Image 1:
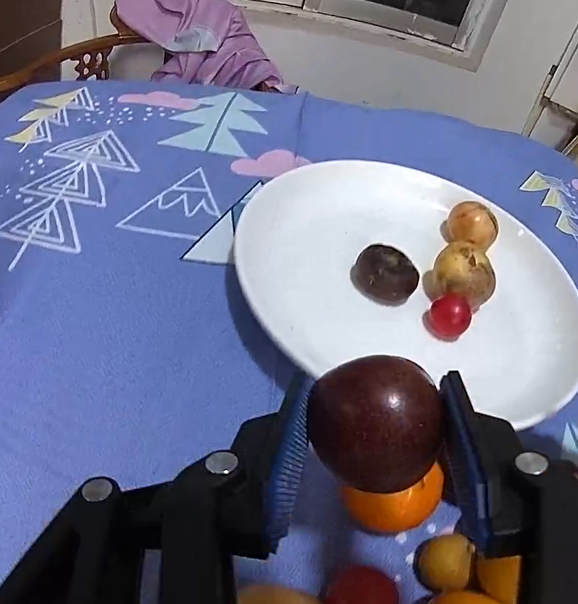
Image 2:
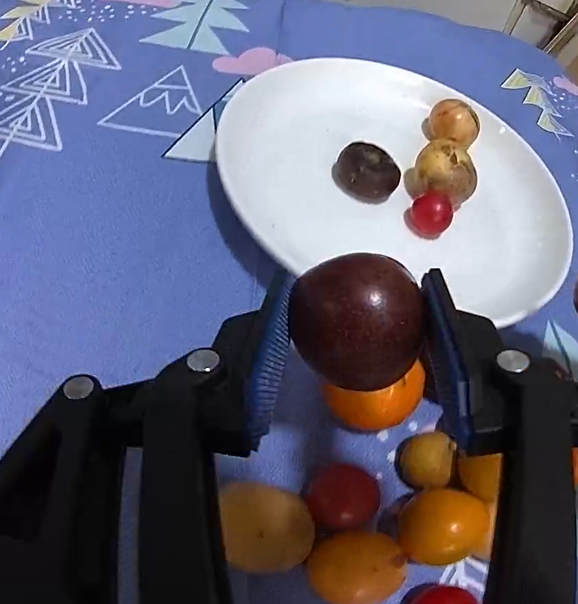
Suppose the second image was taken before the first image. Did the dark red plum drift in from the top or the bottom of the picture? the top
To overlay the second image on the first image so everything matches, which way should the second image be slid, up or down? down
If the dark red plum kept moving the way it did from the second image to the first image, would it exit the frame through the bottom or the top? the bottom
